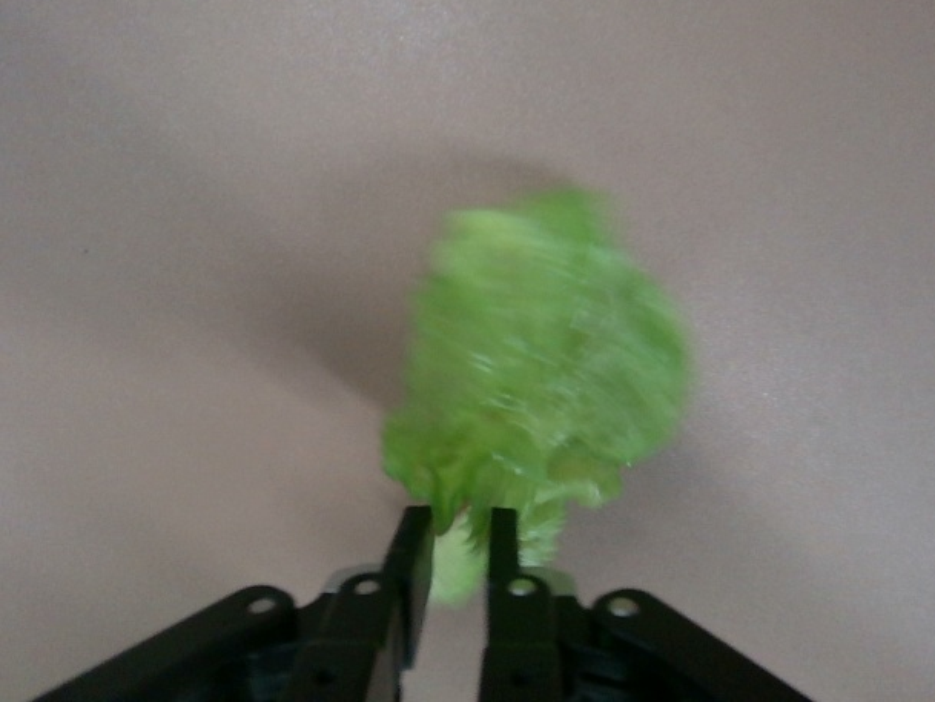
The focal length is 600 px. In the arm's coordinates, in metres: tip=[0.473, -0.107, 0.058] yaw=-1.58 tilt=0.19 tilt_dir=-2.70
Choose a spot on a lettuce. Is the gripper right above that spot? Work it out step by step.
Lettuce: pixel (538, 364)
Spot straight below the gripper: (458, 562)
Offset right in the image ≈ 0.026 m
Offset up in the image ≈ 0.050 m
Image right, in the arm's axes = (cos(yaw), sin(yaw)) = (cos(-1.58), sin(-1.58)) = (-0.009, -1.000)
Image up, in the arm's axes = (-sin(yaw), cos(yaw)) = (1.000, -0.009)
Move = offset right × image right + offset up × image up = 0.026 × (-0.009, -1.000) + 0.050 × (1.000, -0.009) = (0.050, -0.026) m
Target = tip + move = (0.473, -0.107) + (0.050, -0.026) = (0.523, -0.133) m
Length of the move = √(0.050² + (-0.026)²) = 0.056 m
Lined up (within 0.02 m)? 0.056 ≥ 0.02, so no
